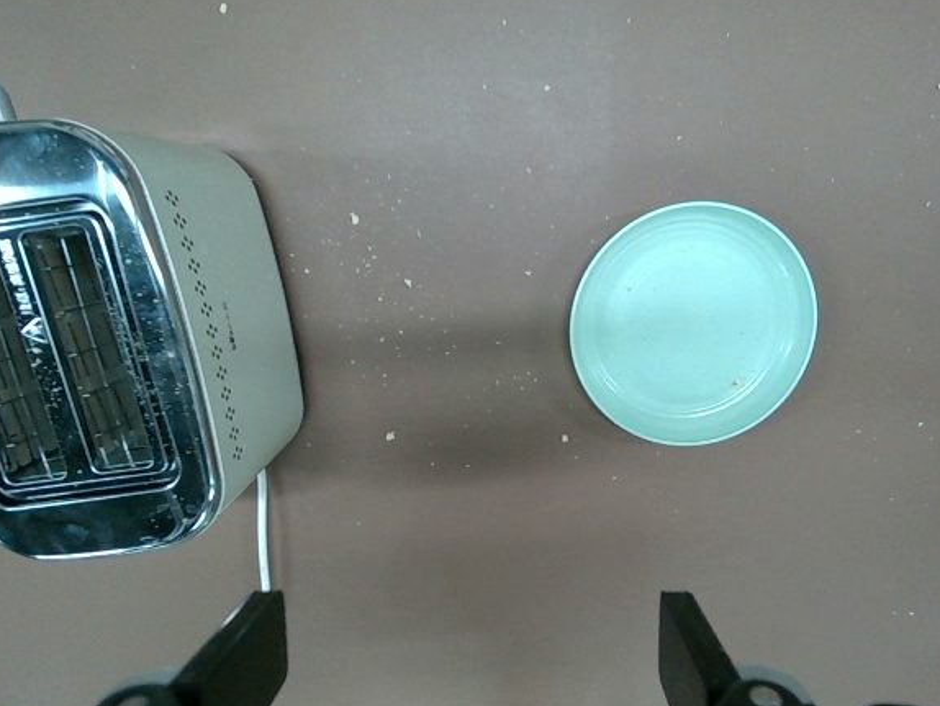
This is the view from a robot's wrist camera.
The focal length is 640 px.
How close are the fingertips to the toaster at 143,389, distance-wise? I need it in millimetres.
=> about 275 mm
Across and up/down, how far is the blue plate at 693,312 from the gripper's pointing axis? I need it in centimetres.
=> right: 15.6 cm, then up: 7.3 cm
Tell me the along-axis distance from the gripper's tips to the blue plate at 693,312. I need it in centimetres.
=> about 36.5 cm
